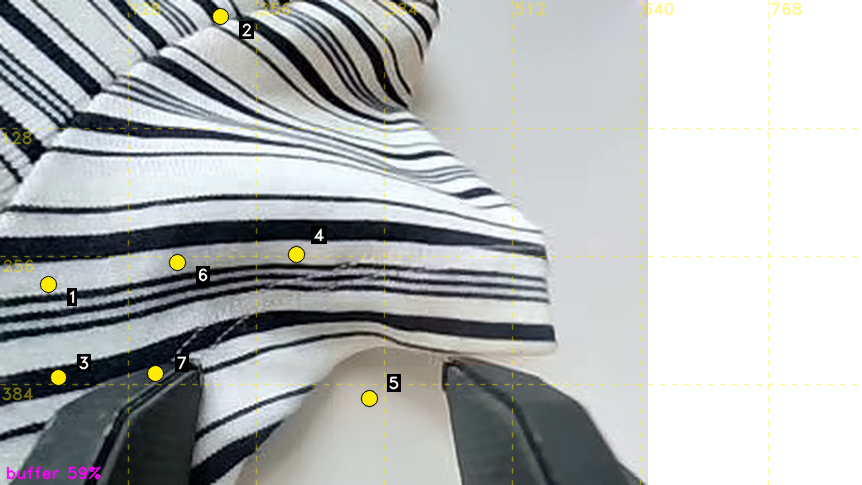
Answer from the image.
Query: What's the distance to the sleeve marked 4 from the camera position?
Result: That's 115 mm.
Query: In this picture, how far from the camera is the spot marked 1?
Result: Depth: 87 mm.
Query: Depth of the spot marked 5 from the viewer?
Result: The spot marked 5 sits about 120 mm away.
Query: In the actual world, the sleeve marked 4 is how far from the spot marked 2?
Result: About 55 mm, straight-line.
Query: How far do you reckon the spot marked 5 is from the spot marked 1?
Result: Roughly 65 mm.
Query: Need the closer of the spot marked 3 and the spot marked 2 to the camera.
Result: The spot marked 3.
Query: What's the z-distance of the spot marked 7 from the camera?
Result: 90 mm, roughly.
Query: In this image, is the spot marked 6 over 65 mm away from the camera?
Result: Yep.
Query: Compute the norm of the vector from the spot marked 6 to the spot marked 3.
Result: About 27 mm apart.
